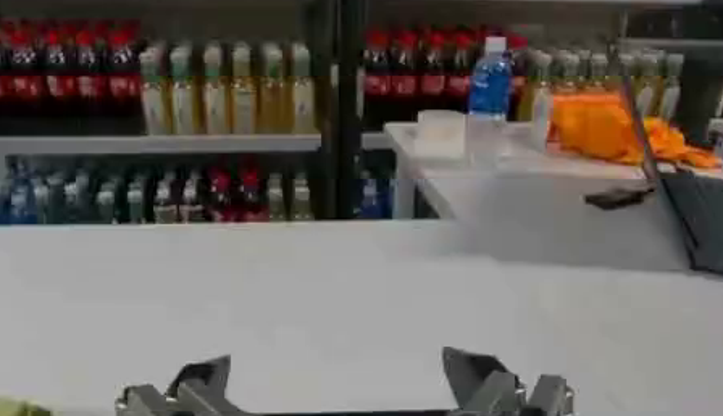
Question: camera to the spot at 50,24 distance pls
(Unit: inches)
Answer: roughly 53.1 inches

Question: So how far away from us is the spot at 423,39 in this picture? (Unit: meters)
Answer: roughly 1.402 meters

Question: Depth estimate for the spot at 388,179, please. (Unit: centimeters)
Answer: roughly 150.8 centimeters

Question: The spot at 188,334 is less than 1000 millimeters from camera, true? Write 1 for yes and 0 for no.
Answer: 1

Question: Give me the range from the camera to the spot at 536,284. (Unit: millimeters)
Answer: roughly 542 millimeters

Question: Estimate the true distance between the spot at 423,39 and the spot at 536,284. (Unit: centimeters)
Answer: roughly 99.5 centimeters

